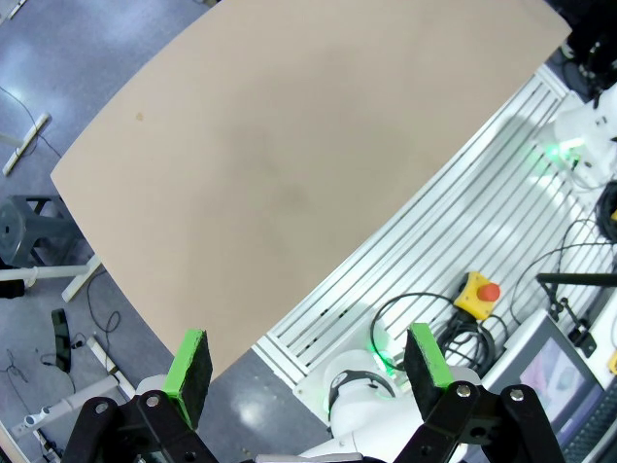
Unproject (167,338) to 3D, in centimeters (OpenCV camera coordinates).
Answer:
(-27.0, 20.2, 61.7)

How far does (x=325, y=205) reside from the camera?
61.5 cm

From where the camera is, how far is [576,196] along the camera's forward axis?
2.338 feet

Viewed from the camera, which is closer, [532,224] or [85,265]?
[532,224]

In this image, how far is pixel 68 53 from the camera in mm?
1688

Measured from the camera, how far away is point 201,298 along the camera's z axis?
0.62 meters

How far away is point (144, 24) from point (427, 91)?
1.83 metres

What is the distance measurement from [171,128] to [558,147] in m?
0.90

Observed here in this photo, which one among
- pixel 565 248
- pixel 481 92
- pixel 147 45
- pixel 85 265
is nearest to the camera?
pixel 481 92

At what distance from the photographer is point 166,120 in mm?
648

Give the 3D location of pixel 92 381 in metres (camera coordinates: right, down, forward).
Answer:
(-1.159, 0.799, 1.523)

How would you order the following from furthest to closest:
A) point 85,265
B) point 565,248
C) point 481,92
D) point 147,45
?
point 147,45, point 85,265, point 565,248, point 481,92

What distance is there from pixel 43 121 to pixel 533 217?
242.3cm

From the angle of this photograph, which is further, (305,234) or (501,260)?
(501,260)

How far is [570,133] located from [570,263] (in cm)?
31.8

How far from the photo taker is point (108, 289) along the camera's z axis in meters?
1.54

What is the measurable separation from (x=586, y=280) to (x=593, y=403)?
45.3 centimetres

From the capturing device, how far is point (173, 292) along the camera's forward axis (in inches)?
24.52

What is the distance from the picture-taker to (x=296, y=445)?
56.50 inches

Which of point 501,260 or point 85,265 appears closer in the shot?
point 501,260

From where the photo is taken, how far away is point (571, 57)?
144.0 cm

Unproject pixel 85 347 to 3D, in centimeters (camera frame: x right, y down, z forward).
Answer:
(-117.8, 60.8, 153.6)

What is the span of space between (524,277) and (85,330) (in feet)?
6.26
